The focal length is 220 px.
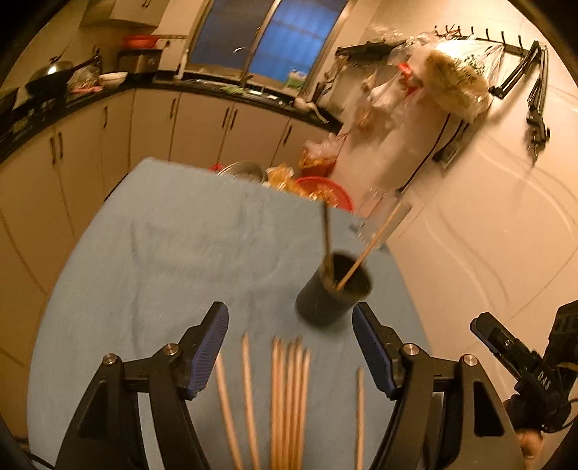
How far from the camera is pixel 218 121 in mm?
1178

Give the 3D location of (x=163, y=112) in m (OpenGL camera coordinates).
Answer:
(-0.800, 0.865, -1.053)

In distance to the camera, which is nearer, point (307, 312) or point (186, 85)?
point (307, 312)

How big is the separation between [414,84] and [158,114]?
55.60 inches

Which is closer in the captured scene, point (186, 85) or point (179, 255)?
point (179, 255)

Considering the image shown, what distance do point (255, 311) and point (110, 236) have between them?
268 millimetres

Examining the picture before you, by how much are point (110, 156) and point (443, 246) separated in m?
1.71

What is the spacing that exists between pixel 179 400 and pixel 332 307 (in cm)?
25.3

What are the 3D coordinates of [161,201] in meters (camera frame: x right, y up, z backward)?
(-0.246, 0.090, -0.373)

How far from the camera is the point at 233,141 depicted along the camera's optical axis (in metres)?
1.30

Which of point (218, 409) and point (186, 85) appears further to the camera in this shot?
point (186, 85)

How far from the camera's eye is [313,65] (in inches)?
55.10

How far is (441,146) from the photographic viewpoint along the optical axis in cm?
53.3

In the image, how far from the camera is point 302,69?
143.3 cm

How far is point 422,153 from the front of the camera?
59.0 cm

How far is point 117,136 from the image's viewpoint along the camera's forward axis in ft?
3.10

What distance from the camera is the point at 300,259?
0.42 meters

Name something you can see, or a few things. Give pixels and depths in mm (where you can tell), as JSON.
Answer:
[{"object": "dark round cup", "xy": [333, 289], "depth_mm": 269}, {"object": "red basket", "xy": [325, 188], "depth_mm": 989}, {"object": "clear glass mug", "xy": [382, 216]}, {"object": "blue table cloth", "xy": [180, 253], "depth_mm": 319}, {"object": "metal steamer pot", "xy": [242, 169], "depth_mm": 872}]
